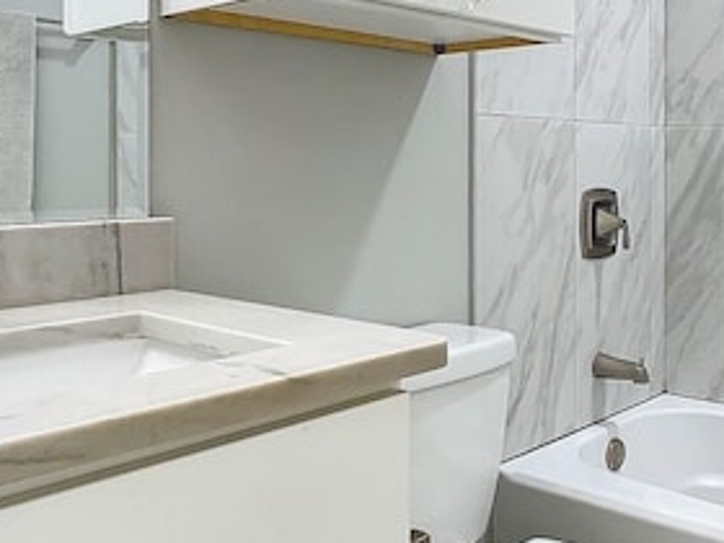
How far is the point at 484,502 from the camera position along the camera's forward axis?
1.69 meters

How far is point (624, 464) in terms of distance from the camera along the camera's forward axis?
2233 millimetres

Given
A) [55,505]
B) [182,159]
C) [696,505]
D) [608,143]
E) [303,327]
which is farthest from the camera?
[608,143]

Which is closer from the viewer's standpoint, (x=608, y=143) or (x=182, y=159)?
(x=182, y=159)

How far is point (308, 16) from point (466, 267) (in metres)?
0.75

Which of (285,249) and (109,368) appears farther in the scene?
(285,249)

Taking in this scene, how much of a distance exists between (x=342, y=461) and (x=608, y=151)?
1592 mm

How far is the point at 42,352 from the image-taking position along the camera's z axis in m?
1.11

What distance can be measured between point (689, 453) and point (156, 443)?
6.32ft

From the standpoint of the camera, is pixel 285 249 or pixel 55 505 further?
pixel 285 249

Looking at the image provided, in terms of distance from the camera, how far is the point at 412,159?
1.78 meters

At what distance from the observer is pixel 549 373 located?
215 centimetres

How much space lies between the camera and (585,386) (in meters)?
2.27

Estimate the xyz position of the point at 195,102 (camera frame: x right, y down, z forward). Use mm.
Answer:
(-251, -264, 1414)

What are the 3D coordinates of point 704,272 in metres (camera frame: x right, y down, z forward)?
(0.95, 0.01, 2.41)

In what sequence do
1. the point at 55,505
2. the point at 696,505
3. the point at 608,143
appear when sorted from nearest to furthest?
the point at 55,505 < the point at 696,505 < the point at 608,143

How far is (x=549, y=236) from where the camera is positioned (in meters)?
2.11

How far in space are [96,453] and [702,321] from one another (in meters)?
2.06

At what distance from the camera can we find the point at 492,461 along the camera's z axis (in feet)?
5.51

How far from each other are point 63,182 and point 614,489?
1206mm

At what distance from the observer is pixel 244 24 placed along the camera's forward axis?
4.68 feet

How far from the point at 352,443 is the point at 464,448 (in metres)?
0.74

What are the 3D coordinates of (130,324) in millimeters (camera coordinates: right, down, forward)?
(-277, 60, 1180)
